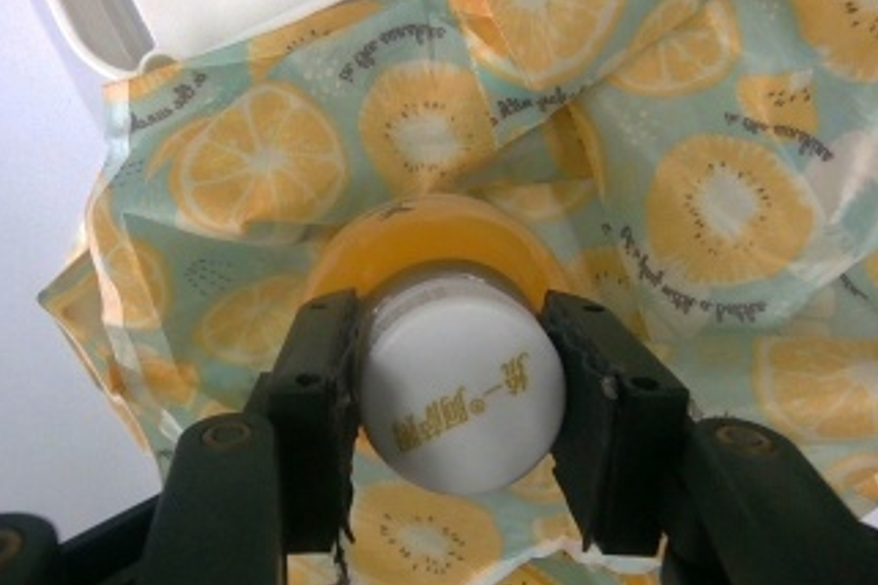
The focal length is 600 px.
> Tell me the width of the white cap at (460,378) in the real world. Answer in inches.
1.2
